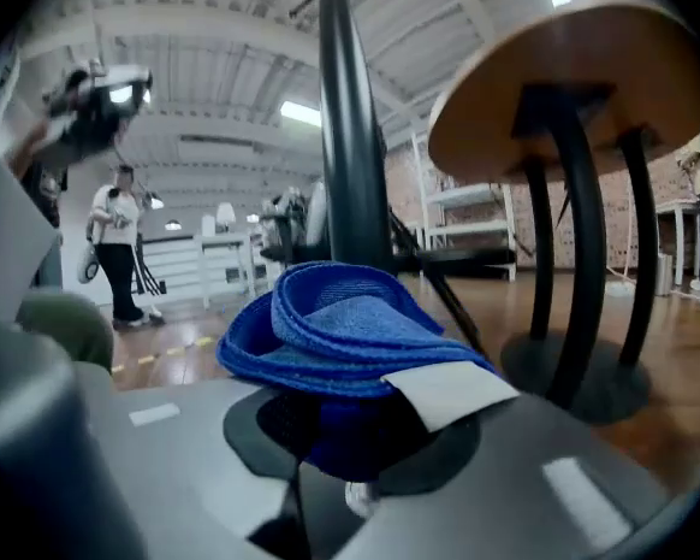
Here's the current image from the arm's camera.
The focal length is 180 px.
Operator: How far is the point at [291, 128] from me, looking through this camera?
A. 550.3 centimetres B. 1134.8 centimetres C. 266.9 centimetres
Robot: C
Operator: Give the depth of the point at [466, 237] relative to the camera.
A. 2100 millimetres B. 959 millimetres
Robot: A
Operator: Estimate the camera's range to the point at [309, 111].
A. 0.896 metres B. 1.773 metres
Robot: B
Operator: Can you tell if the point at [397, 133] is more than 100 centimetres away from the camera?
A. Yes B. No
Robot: A
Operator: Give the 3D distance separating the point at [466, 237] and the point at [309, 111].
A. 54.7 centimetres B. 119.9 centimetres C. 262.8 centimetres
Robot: C
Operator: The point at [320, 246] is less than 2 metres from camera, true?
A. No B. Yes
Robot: B
